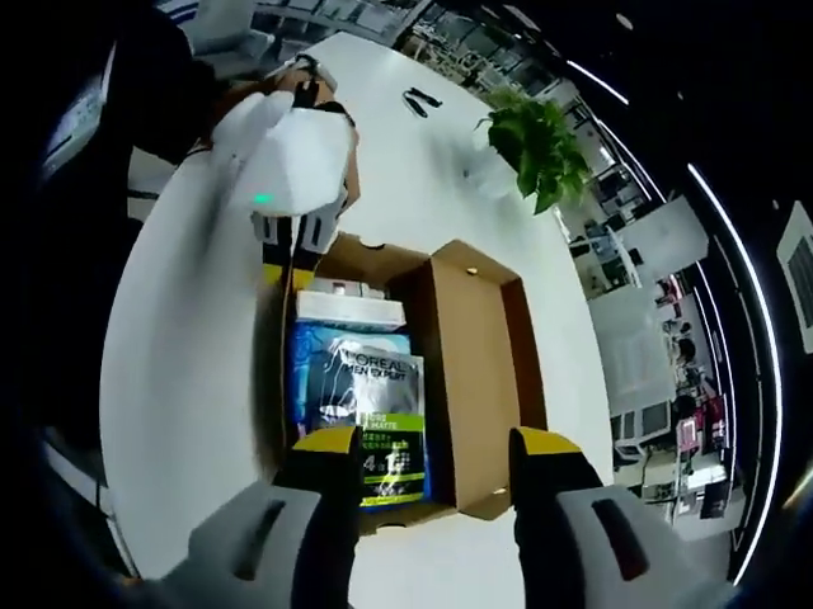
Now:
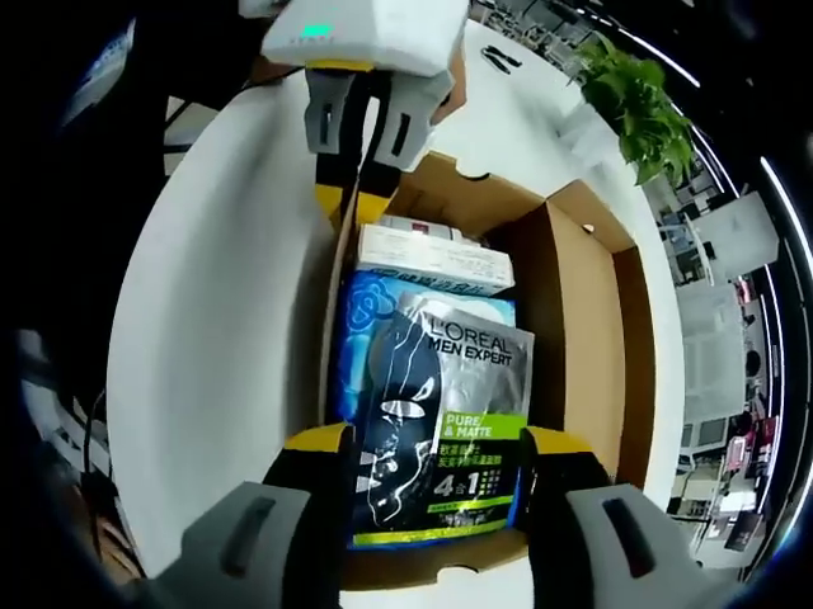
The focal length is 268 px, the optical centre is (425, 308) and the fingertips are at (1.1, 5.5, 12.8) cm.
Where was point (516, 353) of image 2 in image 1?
[409, 371]
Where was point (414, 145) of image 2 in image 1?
[326, 237]
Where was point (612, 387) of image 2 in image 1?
[501, 391]
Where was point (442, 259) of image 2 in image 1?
[353, 311]
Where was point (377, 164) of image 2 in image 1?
[303, 250]
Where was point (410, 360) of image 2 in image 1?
[335, 380]
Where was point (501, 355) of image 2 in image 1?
[397, 373]
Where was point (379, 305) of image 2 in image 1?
[312, 345]
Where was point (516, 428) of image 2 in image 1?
[417, 423]
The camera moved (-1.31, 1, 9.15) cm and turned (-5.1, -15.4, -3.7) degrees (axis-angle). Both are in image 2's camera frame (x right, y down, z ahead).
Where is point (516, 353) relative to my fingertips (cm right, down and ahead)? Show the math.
In image 1: (409, 371)
Lens distortion: too large to triangulate
Estimated depth ≈ 20.0 cm
Right of the camera ≈ 7.1 cm
Down from the camera ≈ 3.5 cm
From the fingertips = (right, down, depth) - fingertips = (7.1, 3.5, 20.0) - (1.1, 5.5, 12.8) = (6.0, -2.0, 7.2) cm
Between the fingers? no
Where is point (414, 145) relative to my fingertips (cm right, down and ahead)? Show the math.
In image 1: (326, 237)
Lens distortion: too large to triangulate
Estimated depth ≈ 14.0 cm
Right of the camera ≈ -0.7 cm
Down from the camera ≈ -9.9 cm
From the fingertips = (right, down, depth) - fingertips = (-0.7, -9.9, 14.0) - (1.1, 5.5, 12.8) = (-1.8, -15.4, 1.2) cm
Between the fingers? no
